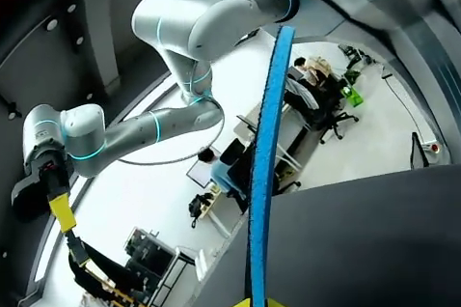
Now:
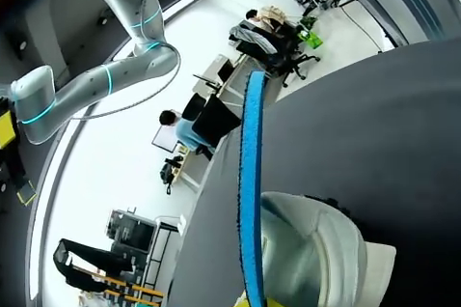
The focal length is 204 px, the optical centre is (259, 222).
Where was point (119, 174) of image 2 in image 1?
[149, 196]
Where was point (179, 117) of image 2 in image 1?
[217, 157]
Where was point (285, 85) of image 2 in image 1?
[322, 142]
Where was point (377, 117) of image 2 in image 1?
[385, 251]
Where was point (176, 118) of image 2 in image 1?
[213, 157]
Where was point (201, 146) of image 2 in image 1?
[232, 190]
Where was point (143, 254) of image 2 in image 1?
[156, 278]
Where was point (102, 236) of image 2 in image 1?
[120, 249]
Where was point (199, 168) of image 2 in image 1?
[228, 213]
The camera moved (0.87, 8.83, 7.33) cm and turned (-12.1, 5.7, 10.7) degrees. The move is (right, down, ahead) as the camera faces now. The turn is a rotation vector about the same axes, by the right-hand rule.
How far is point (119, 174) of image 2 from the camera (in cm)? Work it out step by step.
In image 1: (149, 196)
Lens distortion: too large to triangulate
Depth by eye ≈ 230.3 cm
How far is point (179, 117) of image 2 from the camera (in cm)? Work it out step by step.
In image 1: (217, 157)
Lens distortion: too large to triangulate
Depth by eye ≈ 198.0 cm
